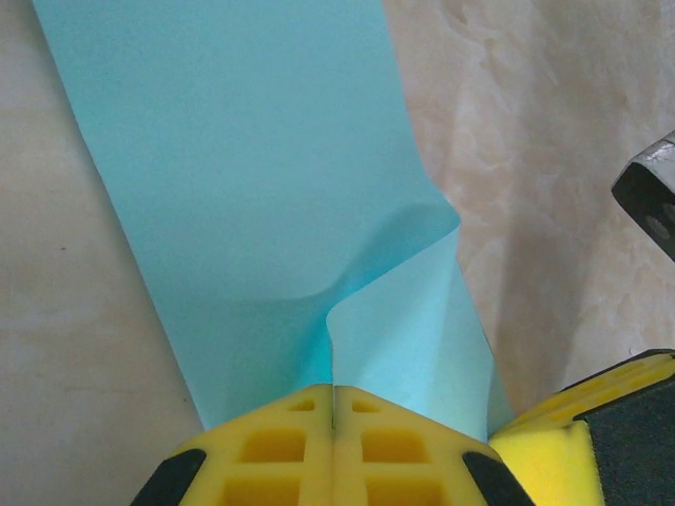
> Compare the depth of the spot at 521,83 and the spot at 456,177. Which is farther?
the spot at 521,83
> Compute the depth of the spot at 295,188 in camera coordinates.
4.4 inches
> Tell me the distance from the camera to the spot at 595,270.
7.9 inches
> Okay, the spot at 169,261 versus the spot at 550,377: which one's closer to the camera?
the spot at 169,261
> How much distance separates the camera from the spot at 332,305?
4.5 inches
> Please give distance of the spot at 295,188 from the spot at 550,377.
5.1 inches
